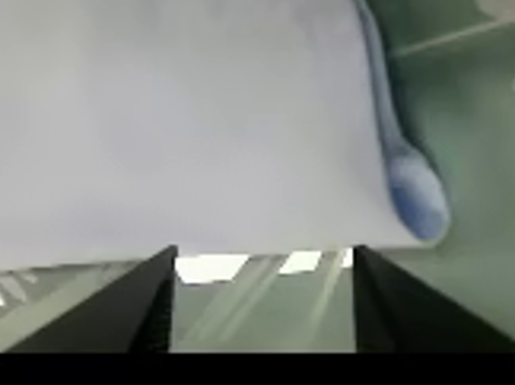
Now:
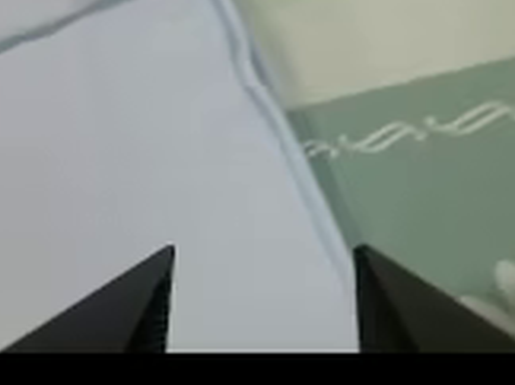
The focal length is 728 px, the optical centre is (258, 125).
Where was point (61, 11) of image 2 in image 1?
out of view
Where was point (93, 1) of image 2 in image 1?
out of view
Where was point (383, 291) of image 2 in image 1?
on the gripper
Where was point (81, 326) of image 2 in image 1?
on the gripper
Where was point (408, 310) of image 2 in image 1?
on the gripper
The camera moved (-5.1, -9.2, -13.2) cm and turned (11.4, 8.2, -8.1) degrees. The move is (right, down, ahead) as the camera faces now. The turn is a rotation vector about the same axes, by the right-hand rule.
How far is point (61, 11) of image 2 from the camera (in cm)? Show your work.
In image 1: out of view, so can't triangulate
Depth: about 32.8 cm
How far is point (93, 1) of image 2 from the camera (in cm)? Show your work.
In image 1: out of view, so can't triangulate
Depth: about 32.0 cm
